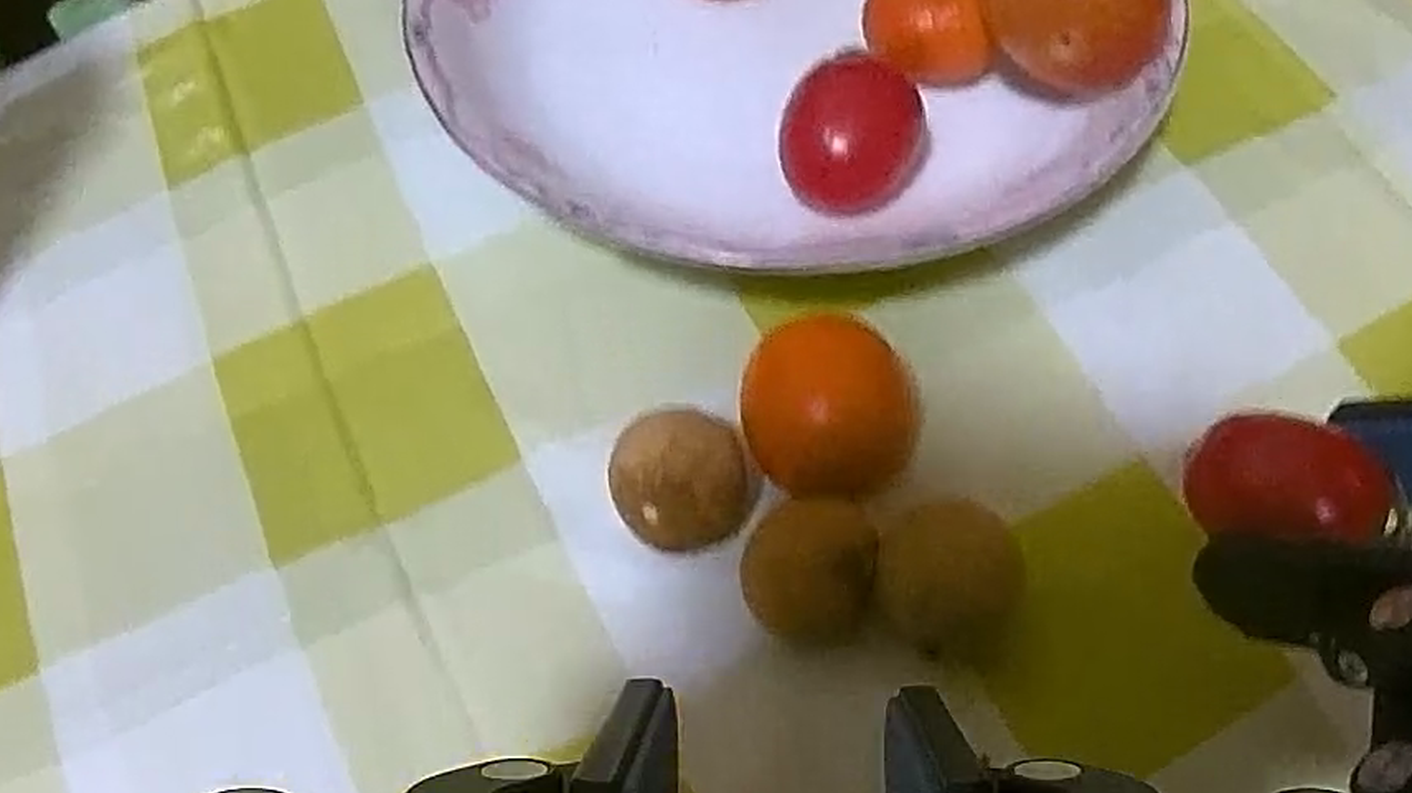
the red tomato at [851, 124] width estimate: 2.9 cm
the orange at [823, 399] measured width: 3.2 cm
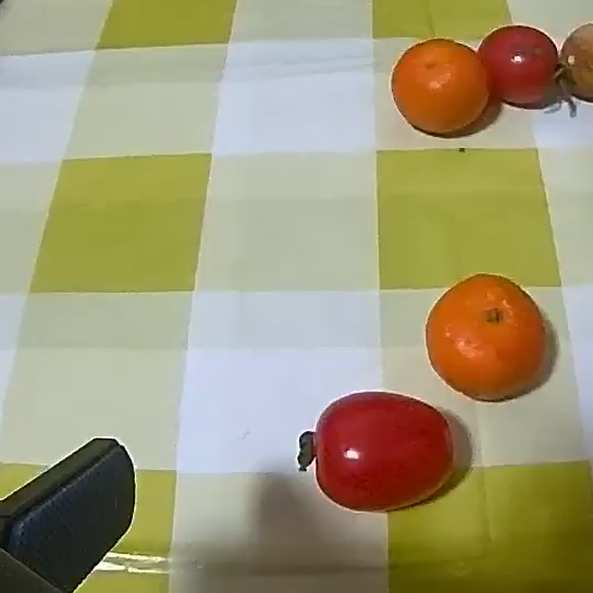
the red cherry tomato at [520, 60] width estimate: 2.6 cm
